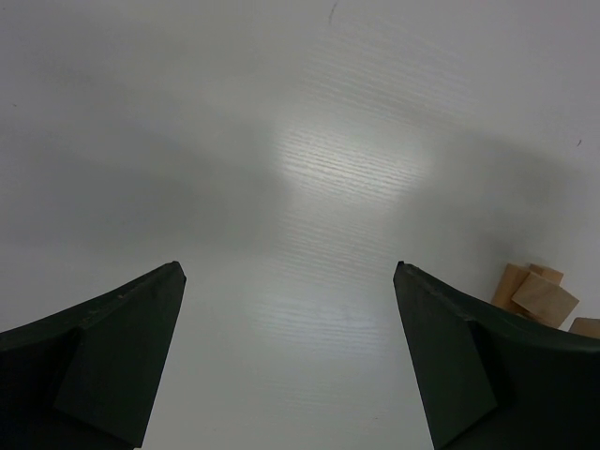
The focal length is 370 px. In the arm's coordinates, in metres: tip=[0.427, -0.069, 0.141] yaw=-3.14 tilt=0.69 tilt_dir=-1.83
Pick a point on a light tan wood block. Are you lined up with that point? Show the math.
Light tan wood block: pixel (553, 276)
Going straight down, the gripper lands at: (257, 215)
Gap right in the picture ≈ 0.262 m
Gap up in the picture ≈ -0.064 m
Picture right, in the arm's axes = (cos(yaw), sin(yaw)) = (cos(-3.14), sin(-3.14)) = (-1.000, -0.002)
Picture up, in the arm's axes = (-sin(yaw), cos(yaw)) = (0.002, -1.000)
Move = gap right * picture right + gap up * picture up = 0.262 * (-1.000, -0.002) + (-0.064) * (0.002, -1.000) = (-0.262, 0.063) m
New position = tip + move = (0.427, -0.069) + (-0.262, 0.063) = (0.165, -0.006) m
Distance to move = sqrt((-0.262)^2 + 0.063^2) = 0.269 m
Lined up (within 0.02 m)? 0.269 >= 0.02, so no
